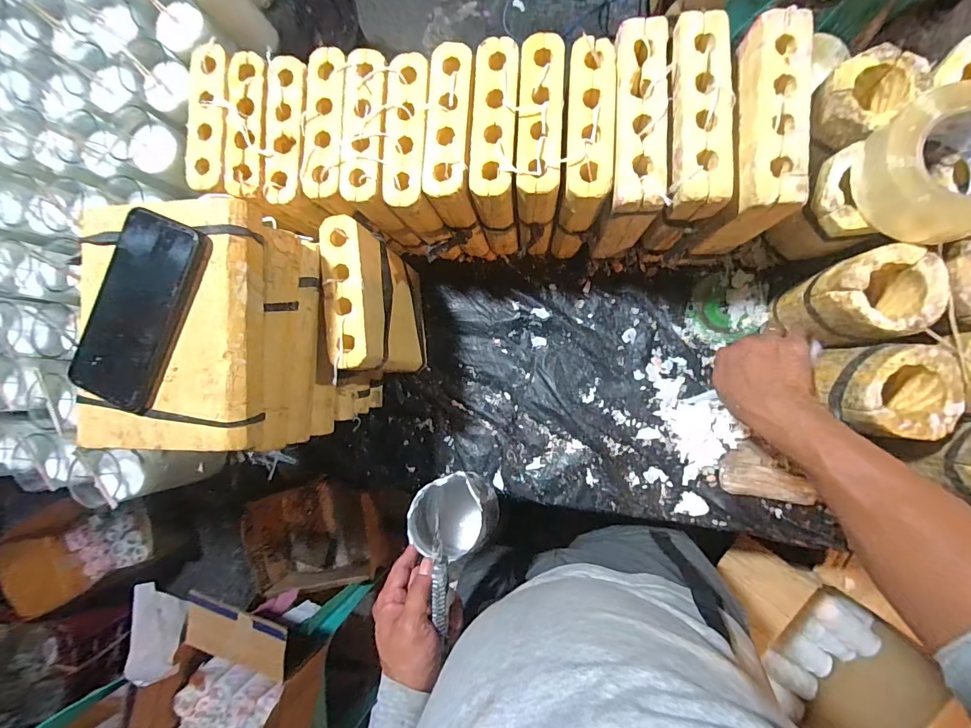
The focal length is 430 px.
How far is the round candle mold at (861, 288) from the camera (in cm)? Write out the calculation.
Edges: (772, 314), (949, 281)
Real size ≈ 19.9 cm
Size in the image = √((949 − 772)² + (314 − 281)²) = 180 px
Depth = focal length × real size ÷ size in the image = 430 × 19.9 ÷ 180 = 47.5 cm
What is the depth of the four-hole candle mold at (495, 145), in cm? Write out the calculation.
Edges: (493, 36), (493, 253)
Real size ≈ 25.8 cm
Size in the image = 253 − 36 = 217 px
Depth = focal length × real size ÷ size in the image = 430 × 25.8 ÷ 217 = 51.1 cm
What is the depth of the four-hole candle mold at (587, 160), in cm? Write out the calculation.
Edges: (595, 37), (572, 255)
Real size ≈ 26.3 cm
Size in the image = √((595 − 572)² + (255 − 37)²) = 219 px
Depth = focal length × real size ÷ size in the image = 430 × 26.3 ÷ 219 = 51.6 cm
